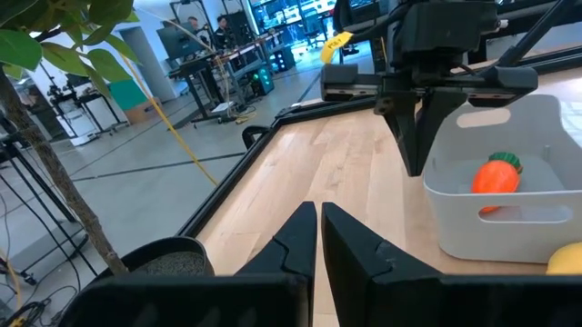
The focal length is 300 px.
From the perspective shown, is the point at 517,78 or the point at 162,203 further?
the point at 162,203

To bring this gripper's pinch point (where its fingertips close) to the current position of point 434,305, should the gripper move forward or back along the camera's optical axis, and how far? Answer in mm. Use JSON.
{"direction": "back", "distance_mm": 71}

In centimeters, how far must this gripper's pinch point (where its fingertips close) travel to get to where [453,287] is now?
7.5

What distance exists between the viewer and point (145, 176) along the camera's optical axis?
337.7cm

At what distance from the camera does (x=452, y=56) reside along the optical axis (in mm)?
242

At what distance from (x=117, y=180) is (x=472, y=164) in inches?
155.44

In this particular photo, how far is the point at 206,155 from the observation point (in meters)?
3.309

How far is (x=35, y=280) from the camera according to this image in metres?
2.173

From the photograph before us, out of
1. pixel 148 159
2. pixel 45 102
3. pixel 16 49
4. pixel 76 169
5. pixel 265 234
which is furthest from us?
pixel 45 102

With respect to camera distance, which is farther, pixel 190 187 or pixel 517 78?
pixel 190 187

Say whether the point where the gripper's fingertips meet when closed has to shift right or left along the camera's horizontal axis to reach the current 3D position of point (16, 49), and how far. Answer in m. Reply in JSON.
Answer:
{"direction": "left", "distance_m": 0.120}

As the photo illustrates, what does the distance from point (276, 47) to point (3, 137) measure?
12.679ft

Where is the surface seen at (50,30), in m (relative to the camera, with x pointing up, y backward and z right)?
(0.084, -0.179, -0.149)

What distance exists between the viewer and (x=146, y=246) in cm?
28.3

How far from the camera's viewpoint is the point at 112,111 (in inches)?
217.61

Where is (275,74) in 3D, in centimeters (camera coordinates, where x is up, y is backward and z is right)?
(168.1, -539.3, -33.5)

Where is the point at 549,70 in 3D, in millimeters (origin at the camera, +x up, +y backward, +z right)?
(181, -549, 483)

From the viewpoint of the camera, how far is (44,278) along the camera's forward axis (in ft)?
7.082

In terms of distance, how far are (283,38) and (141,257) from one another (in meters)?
5.357

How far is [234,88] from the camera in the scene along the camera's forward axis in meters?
4.723

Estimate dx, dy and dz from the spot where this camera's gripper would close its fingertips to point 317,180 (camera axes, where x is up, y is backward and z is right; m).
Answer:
(-0.003, -0.374, 0.030)

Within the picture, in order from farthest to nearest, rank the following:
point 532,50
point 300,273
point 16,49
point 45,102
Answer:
point 45,102, point 532,50, point 16,49, point 300,273

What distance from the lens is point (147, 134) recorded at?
507.2cm

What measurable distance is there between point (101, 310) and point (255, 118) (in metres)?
3.850

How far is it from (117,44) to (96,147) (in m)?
5.899

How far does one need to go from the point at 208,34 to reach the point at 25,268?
3.477 meters

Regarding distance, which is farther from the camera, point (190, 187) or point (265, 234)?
point (190, 187)
